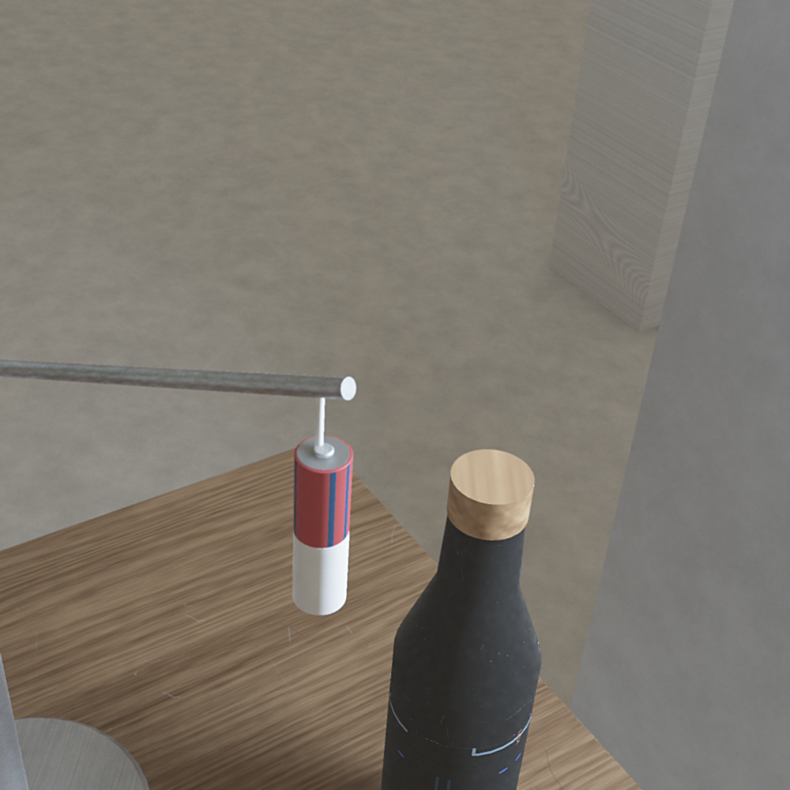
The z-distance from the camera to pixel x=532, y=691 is 468 millimeters.
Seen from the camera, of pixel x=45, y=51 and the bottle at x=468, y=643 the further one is pixel x=45, y=51.
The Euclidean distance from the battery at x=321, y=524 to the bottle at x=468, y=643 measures 171 millimeters.
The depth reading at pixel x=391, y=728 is 492 millimeters.
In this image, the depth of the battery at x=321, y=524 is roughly 292 millimeters.
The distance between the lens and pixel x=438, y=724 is 463 millimeters.
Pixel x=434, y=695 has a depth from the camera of 455 millimeters.
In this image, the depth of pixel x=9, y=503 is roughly 1976 millimeters.
